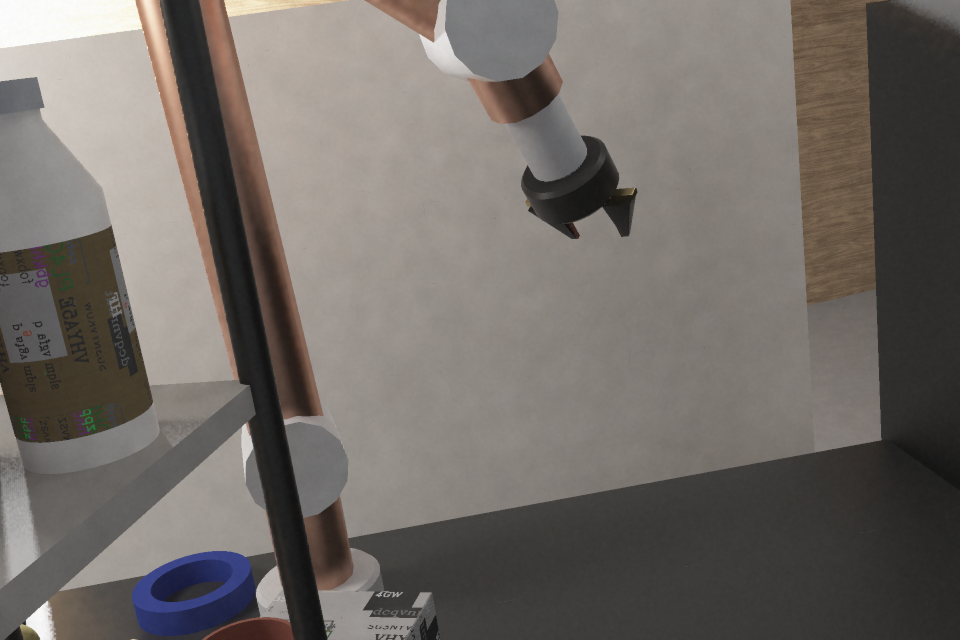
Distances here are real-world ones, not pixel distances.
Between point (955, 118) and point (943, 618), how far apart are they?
16.36 inches

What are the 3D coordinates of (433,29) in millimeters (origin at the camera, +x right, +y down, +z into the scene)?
(-34, -213, 749)

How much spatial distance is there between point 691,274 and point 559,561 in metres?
0.47

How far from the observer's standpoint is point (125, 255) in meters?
1.18

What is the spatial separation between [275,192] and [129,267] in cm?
19.0

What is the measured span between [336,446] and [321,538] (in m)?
0.09

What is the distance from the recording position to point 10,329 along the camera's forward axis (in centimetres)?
43.3

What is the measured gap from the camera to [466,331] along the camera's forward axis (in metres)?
1.25

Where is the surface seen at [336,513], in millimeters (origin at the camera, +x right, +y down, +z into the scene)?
(-124, 167, 880)

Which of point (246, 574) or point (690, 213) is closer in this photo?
point (246, 574)

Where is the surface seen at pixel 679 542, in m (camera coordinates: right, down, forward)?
(0.185, 0.206, 0.948)

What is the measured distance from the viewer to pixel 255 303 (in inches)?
20.91

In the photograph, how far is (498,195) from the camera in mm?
1216

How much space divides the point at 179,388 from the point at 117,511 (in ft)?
0.45

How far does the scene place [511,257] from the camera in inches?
48.67

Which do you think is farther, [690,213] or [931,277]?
[690,213]

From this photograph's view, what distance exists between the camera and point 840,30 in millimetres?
3633

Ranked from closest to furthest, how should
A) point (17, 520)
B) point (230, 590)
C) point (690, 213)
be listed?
point (17, 520)
point (230, 590)
point (690, 213)

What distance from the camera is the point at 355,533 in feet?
4.26

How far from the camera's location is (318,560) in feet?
2.86

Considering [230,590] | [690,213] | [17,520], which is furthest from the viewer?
[690,213]

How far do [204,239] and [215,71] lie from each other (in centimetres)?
12.9

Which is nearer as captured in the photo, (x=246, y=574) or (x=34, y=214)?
(x=34, y=214)
